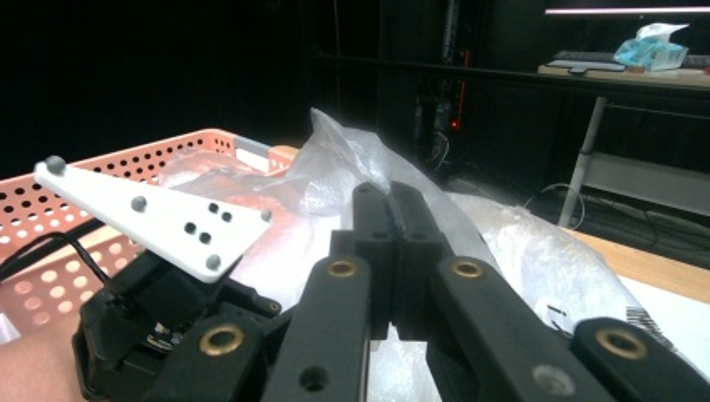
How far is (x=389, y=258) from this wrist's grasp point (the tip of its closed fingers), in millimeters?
33

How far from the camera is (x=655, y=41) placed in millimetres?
972

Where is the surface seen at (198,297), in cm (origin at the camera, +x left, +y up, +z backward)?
(6.4, -3.9, -14.8)

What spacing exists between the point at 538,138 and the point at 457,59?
57.2 centimetres

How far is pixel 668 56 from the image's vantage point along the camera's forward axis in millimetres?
971

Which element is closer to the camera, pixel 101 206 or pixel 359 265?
pixel 359 265

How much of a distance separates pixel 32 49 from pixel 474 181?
177.8cm

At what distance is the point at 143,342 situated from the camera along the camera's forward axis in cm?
15.3

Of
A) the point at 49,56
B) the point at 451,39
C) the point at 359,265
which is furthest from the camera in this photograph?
the point at 451,39

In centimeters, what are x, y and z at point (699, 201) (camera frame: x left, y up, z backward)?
(-122.8, -0.4, -128.9)

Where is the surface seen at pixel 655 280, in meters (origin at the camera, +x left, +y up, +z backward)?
(-0.304, -0.080, -0.364)

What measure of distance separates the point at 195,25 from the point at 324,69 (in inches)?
17.28

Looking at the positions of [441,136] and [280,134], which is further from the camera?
[441,136]

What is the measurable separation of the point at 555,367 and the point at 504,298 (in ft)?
0.05

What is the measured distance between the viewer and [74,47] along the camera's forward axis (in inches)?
32.93

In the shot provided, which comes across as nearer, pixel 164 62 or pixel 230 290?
pixel 230 290

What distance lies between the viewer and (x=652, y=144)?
4.342 ft

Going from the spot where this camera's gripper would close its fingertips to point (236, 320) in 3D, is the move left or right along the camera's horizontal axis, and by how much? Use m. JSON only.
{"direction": "left", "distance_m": 0.028}

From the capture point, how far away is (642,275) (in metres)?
0.37

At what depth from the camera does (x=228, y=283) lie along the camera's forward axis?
20.6 centimetres

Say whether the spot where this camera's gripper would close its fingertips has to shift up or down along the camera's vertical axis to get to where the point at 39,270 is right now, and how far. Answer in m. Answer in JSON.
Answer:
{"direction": "down", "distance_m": 0.043}

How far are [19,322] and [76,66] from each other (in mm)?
822

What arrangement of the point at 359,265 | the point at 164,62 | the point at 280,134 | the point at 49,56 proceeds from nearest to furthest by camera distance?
the point at 359,265
the point at 49,56
the point at 164,62
the point at 280,134

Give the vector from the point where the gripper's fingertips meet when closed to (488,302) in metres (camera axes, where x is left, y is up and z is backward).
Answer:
(-0.013, -0.010, 0.052)

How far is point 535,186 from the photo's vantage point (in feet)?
5.68

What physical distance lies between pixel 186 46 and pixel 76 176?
43.14 inches

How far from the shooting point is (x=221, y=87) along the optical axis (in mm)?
1177
